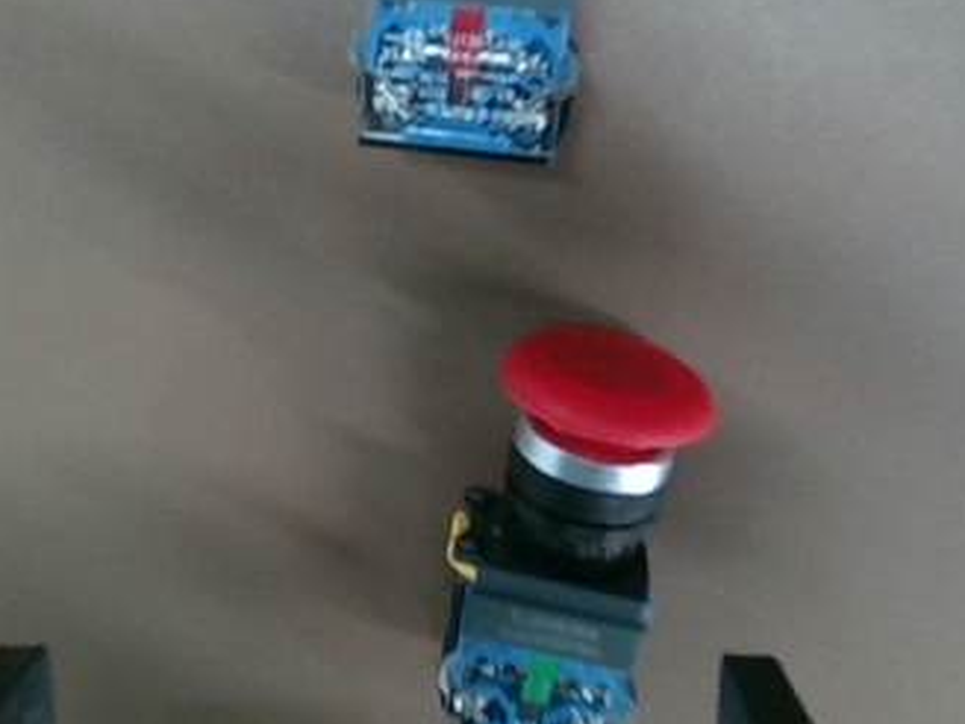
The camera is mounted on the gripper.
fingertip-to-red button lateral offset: 3.3 cm right.
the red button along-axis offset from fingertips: 3.2 cm.
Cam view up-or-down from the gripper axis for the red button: Up.
